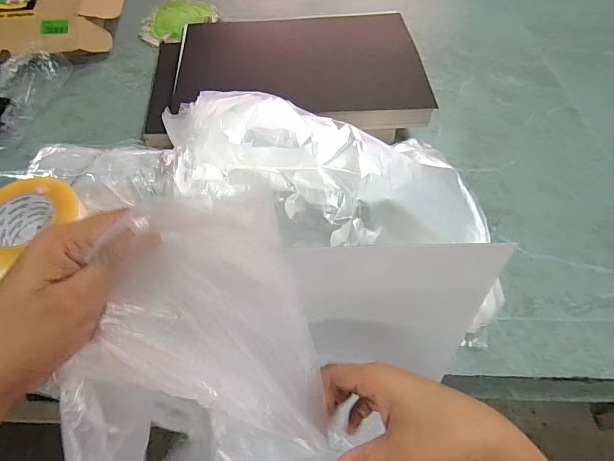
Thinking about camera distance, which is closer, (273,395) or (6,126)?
(273,395)

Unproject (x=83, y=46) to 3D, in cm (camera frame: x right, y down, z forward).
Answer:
(-41.1, -33.8, 66.2)

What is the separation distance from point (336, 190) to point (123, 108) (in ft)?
1.501

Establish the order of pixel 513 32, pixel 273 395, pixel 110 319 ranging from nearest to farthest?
pixel 110 319 → pixel 273 395 → pixel 513 32

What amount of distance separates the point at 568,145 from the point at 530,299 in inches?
11.05

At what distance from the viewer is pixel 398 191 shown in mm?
435

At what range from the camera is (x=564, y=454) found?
4.128 feet

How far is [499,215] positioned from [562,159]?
6.02 inches

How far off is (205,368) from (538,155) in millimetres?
591

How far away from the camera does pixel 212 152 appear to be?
1.443ft

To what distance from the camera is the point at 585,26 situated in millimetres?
823

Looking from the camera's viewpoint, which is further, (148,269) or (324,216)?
(324,216)

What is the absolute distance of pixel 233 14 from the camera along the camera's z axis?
822 millimetres

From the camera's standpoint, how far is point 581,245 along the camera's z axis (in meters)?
0.549

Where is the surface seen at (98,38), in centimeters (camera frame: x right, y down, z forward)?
(-39.6, -36.3, 68.5)

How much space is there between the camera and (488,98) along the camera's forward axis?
69.7 cm

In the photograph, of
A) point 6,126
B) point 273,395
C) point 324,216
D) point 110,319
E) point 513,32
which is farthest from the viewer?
point 513,32

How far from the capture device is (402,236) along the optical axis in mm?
449

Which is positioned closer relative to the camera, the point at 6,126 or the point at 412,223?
the point at 412,223

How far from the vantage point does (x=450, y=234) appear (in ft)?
1.576

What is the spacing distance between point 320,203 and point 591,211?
39.9cm

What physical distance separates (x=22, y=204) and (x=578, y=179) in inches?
30.05

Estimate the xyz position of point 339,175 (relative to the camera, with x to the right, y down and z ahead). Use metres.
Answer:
(0.031, -0.058, 0.412)
